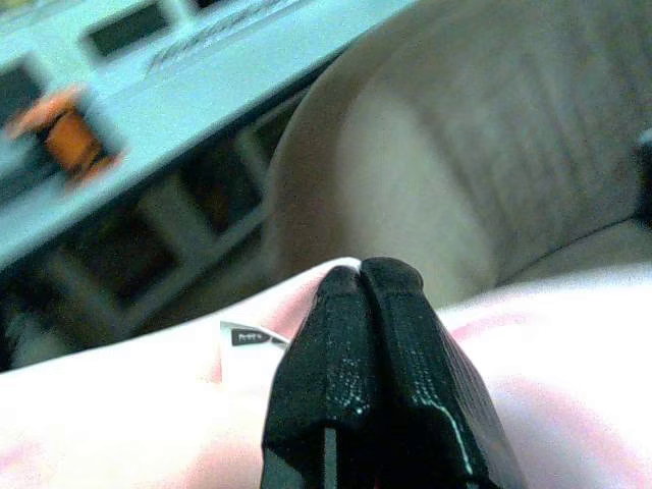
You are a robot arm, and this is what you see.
depth of pixel 636,36 (m): 0.526
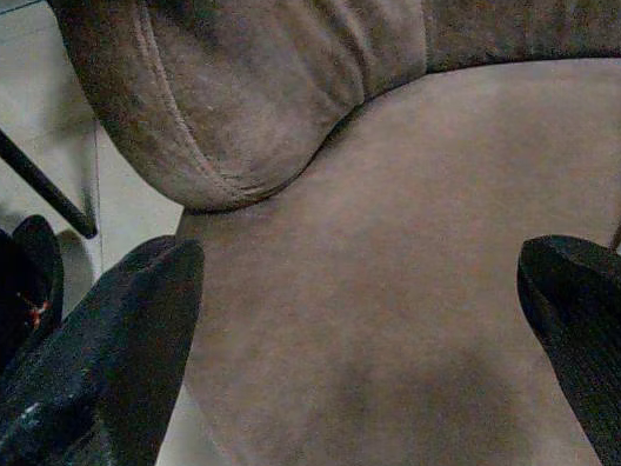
depth of pixel 144,135 (m): 0.345
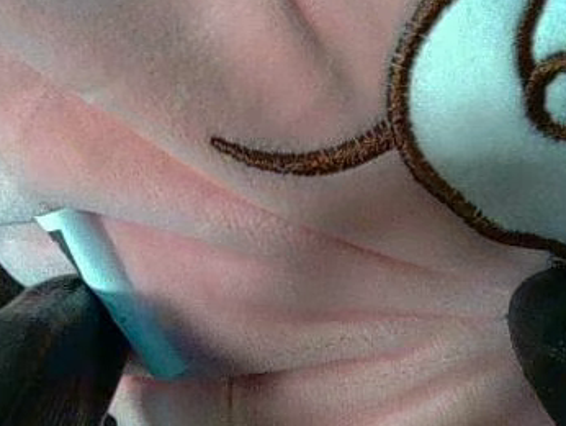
depth of pixel 69,384 (m): 0.079
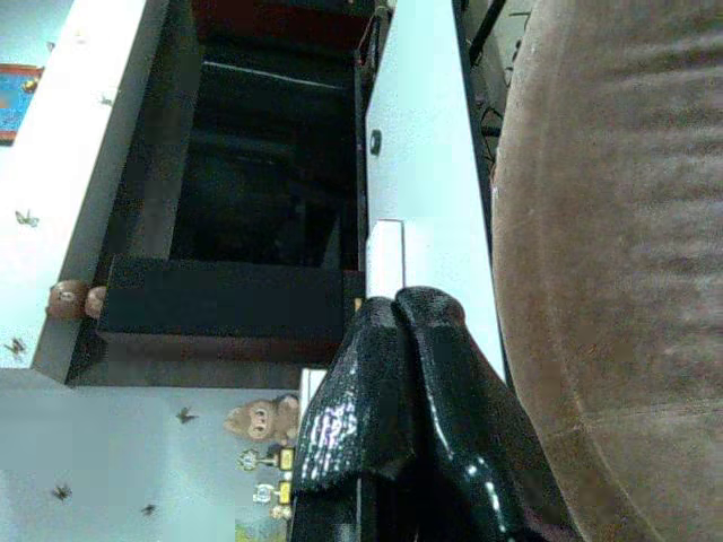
depth of pixel 401,331 (m): 0.076
